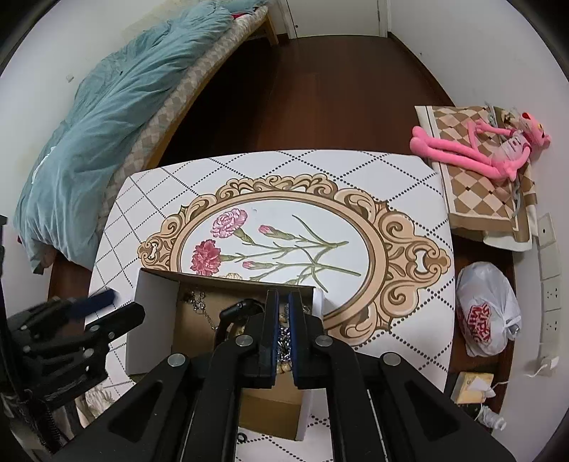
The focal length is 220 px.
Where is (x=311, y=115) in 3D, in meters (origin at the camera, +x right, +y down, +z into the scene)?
(0.136, -0.602, 0.915)

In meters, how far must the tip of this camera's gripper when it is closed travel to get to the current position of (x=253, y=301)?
0.072

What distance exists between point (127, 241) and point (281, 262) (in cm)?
27.2

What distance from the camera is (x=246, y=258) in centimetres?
24.3

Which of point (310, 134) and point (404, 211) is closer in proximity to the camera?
point (404, 211)

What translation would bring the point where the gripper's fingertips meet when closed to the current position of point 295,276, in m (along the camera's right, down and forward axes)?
(0.012, -0.001, 0.094)

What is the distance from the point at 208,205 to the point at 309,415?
0.923 ft

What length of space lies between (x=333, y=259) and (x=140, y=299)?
0.670ft

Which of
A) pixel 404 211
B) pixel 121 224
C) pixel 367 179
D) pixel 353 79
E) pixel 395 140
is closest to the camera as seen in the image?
pixel 404 211

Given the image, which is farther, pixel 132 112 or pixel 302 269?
pixel 132 112

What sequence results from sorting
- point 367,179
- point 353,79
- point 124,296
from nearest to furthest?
point 367,179 → point 124,296 → point 353,79

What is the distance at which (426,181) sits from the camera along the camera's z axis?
223 mm

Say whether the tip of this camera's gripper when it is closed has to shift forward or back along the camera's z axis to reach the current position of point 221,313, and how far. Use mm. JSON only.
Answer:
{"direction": "forward", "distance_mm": 64}

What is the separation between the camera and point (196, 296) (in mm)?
238

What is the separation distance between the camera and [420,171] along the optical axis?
0.752ft

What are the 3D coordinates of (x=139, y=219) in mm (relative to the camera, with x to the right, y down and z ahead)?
(-240, -37, 312)

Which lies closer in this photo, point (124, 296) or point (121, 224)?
point (124, 296)

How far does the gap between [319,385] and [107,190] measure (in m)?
0.524

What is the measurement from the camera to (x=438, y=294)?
179 mm

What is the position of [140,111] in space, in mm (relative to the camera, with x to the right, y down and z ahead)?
(-355, -324, 389)

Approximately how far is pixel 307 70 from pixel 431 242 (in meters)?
1.418

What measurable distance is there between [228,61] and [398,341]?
2201 millimetres

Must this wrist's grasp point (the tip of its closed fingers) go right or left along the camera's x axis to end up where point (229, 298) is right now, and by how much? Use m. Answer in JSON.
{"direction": "left", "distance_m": 0.059}

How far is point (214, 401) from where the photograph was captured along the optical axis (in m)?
0.047

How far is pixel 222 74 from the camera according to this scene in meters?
1.322

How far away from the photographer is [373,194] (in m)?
0.234

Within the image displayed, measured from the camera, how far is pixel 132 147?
410 millimetres
